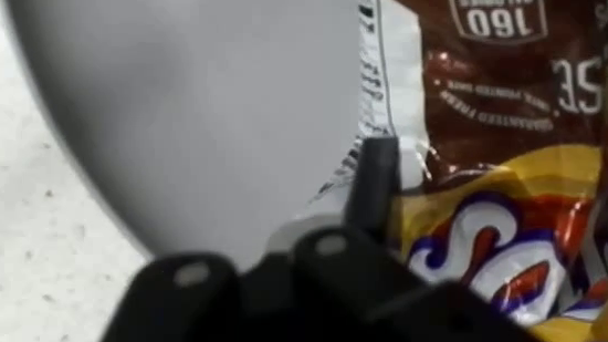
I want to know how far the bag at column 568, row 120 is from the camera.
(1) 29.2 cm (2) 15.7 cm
(2)
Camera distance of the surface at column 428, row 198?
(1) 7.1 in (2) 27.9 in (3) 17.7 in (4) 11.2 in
(1)
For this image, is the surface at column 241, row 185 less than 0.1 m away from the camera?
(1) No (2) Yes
(1)
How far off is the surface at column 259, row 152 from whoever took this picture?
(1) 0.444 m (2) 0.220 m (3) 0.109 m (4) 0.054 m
(2)
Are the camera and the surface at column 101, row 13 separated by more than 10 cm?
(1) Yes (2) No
(1)
